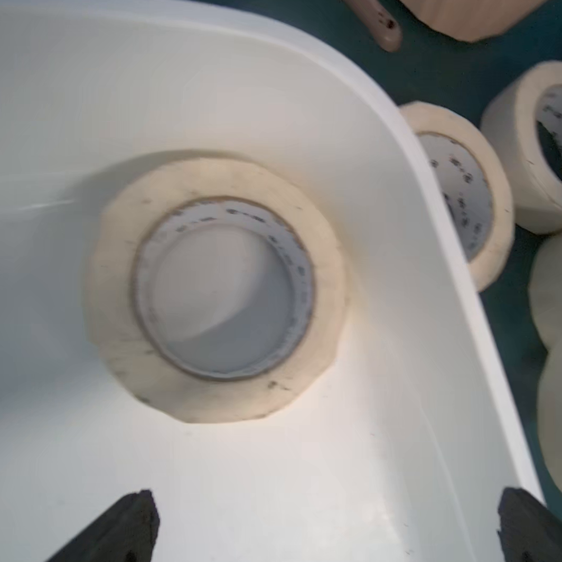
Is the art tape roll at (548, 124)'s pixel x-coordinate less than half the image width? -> no
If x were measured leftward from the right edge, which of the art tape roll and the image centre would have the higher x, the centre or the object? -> the centre
